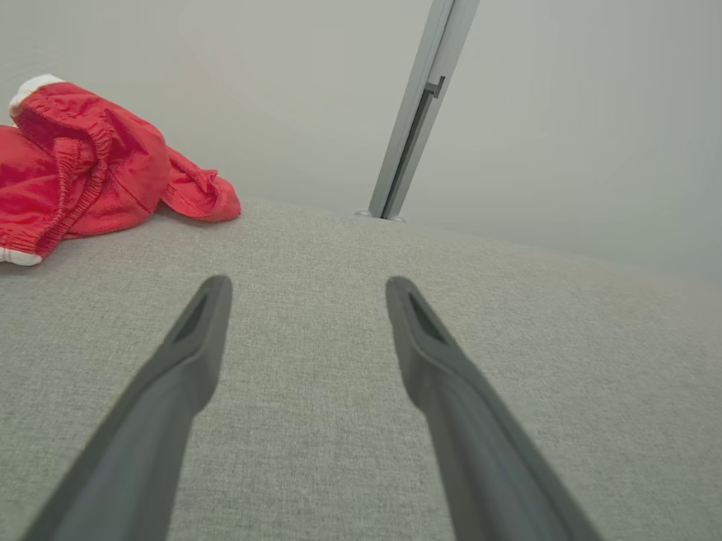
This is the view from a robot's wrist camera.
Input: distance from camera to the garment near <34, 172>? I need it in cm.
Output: 28.0 cm
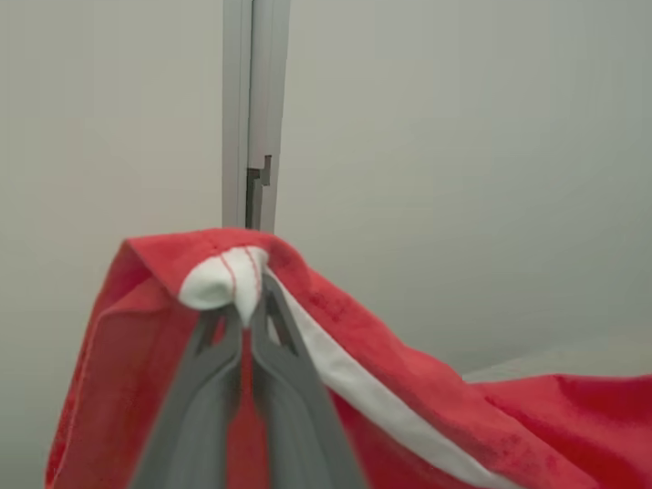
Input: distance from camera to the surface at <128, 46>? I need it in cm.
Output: 37.9 cm
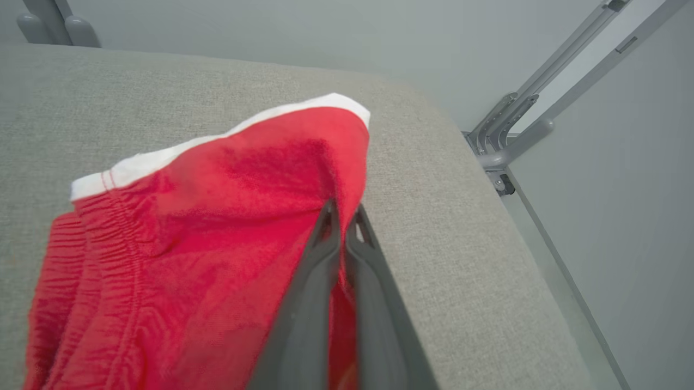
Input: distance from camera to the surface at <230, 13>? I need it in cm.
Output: 44.7 cm
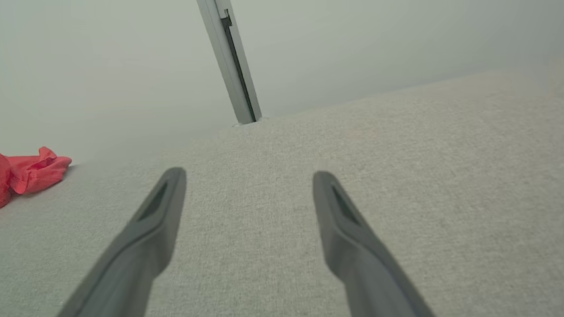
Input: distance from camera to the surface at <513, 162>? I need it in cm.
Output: 27.9 cm
